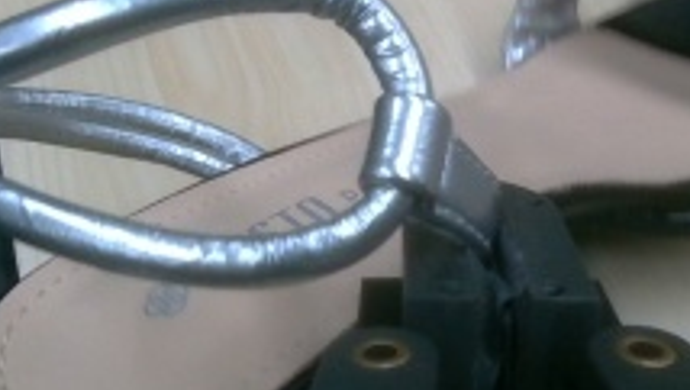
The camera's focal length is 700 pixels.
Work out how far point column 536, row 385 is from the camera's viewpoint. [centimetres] 7.7 cm
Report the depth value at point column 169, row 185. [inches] 8.2 in
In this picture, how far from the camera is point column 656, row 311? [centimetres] 18.4 cm
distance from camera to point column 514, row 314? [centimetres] 8.0 cm
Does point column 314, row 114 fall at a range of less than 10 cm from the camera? No
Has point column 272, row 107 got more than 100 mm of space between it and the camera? Yes
